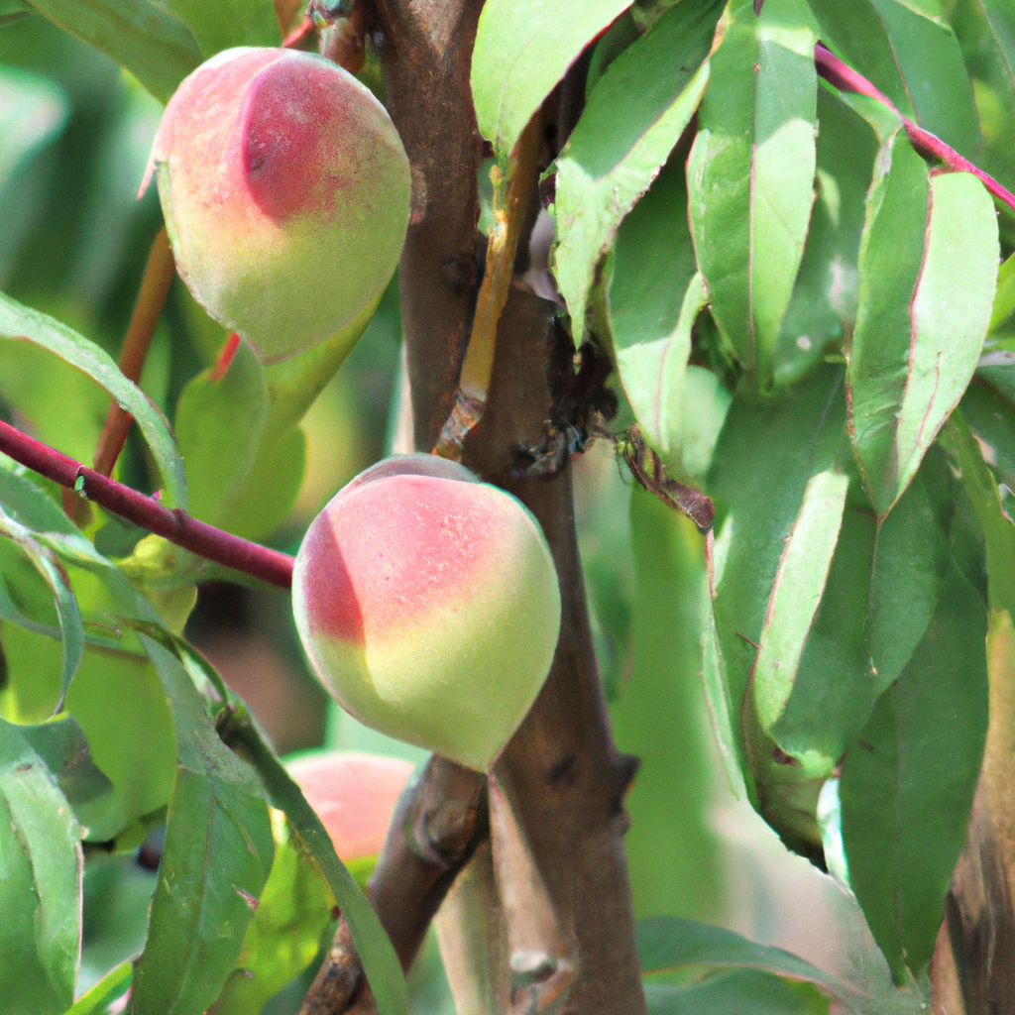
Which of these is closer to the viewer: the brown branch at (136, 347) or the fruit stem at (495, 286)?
The fruit stem sits closer.
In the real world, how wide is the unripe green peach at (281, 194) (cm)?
About 5.4 cm.
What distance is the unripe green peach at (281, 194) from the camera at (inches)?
It's roughly 11.7 in from the lens.
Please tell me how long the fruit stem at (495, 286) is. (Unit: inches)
Best guess, 2.7 in.
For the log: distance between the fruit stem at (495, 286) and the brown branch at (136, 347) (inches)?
5.1 in
